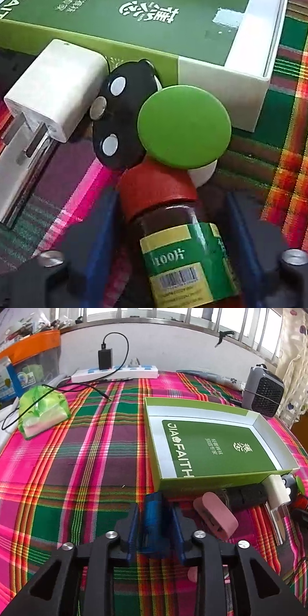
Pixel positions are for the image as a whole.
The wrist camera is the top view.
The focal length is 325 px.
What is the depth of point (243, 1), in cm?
21.5
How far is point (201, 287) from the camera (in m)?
0.080
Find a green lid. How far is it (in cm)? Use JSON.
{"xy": [185, 125], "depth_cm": 11.4}
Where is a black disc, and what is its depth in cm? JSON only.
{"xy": [119, 125], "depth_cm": 13.3}
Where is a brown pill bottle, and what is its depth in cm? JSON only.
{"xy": [187, 262], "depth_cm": 8.4}
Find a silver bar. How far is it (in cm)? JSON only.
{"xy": [13, 183], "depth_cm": 12.5}
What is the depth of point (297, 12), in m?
0.213
